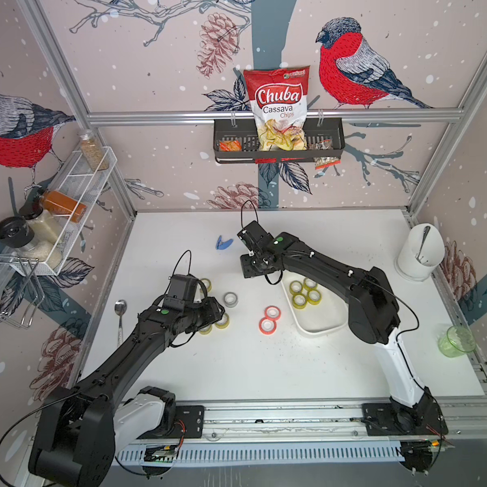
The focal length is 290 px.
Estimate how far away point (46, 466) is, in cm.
39.9
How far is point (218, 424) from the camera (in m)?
0.753
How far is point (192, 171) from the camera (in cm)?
113.4
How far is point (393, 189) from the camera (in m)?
1.222
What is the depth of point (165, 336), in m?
0.572
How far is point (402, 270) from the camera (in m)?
0.993
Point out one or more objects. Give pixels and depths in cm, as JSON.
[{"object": "orange sauce bottle", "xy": [55, 203], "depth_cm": 72.2}, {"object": "metal spoon", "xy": [121, 307], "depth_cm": 93.7}, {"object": "green plastic cup", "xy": [456, 342], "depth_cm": 86.7}, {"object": "Chuba cassava chips bag", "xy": [278, 96], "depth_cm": 81.8}, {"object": "glass spice jar", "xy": [93, 154], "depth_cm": 86.5}, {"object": "white utensil holder", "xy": [423, 246], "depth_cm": 97.3}]
